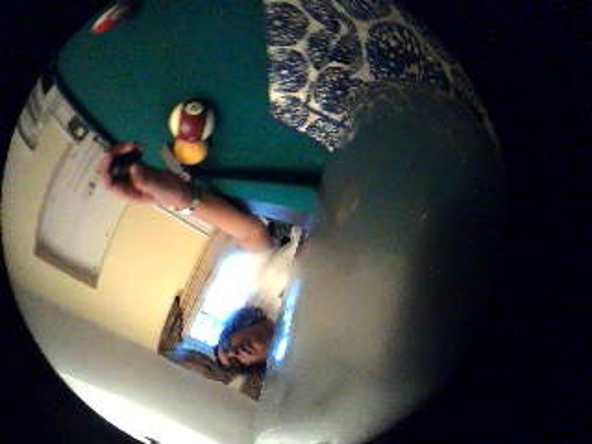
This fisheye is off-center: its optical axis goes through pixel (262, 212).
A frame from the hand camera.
farther from camera (the surface at [152, 215] vs the surface at [217, 134]) = surface at [152, 215]
the surface at [148, 230] camera distance (meters) = 1.97
est. distance the surface at [174, 313] to the surface at [152, 261] (meters) = 0.96
the surface at [267, 135] distance from lens (meters) = 0.16
depth of the surface at [174, 313] (meters) = 1.82
the surface at [230, 86] depth from viewpoint (meters) = 0.11
viewer distance to the surface at [152, 261] (meters) = 1.94
estimated 3D distance, the surface at [267, 135] to the surface at [148, 230] (meters) = 2.65
